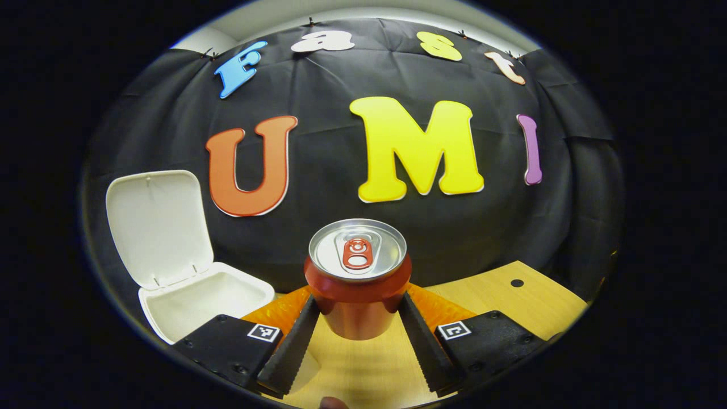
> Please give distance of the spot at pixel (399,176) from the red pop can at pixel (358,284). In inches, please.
around 14.5 inches
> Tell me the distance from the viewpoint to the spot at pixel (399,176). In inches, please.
around 16.4 inches
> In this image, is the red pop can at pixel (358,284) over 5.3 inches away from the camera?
no
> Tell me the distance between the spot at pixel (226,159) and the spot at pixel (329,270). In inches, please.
around 20.3 inches
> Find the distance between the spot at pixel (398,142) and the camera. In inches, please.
around 15.9 inches
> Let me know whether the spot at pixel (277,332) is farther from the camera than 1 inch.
yes
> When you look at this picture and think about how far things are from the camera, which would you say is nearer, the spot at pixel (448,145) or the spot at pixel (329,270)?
the spot at pixel (329,270)
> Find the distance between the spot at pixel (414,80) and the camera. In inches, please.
around 15.3 inches
